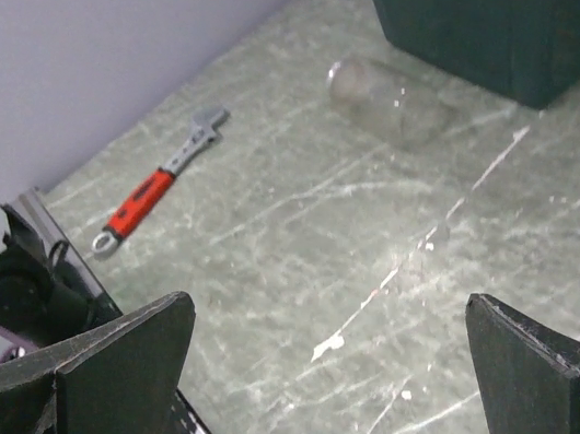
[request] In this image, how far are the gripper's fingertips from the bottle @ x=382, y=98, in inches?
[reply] about 15.9 inches
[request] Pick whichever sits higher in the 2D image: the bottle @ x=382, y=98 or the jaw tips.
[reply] the bottle @ x=382, y=98
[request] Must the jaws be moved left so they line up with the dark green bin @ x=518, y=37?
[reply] no
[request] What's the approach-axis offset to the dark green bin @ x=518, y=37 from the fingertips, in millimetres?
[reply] about 357 millimetres
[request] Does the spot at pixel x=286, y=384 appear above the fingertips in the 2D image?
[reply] no
